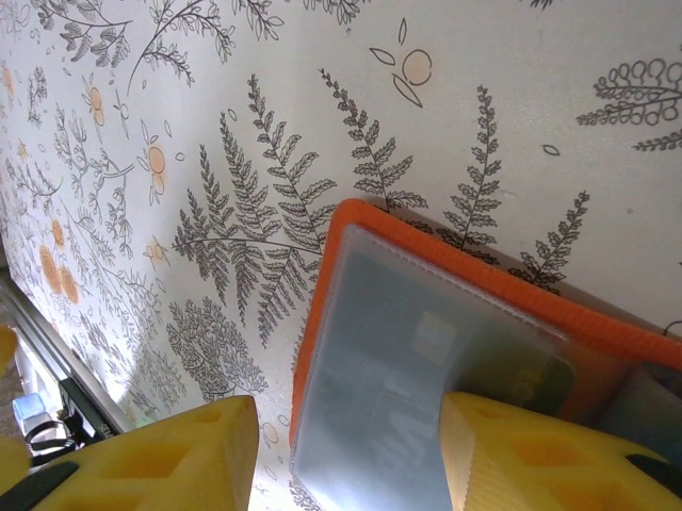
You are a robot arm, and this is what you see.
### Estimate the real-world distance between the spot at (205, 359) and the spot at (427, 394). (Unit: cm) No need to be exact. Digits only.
12

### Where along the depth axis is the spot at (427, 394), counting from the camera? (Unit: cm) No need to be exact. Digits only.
10

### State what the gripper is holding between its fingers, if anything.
nothing, the fingers are open

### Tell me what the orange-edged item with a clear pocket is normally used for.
It is normally used for holding cards or papers.

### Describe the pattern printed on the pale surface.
dark fern-like leaves and small orange shapes

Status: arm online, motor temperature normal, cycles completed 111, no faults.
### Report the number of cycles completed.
111 cycles

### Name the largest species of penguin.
the emperor penguin

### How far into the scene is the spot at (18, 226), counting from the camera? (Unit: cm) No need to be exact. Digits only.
36

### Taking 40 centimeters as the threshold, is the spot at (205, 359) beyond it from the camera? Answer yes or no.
No

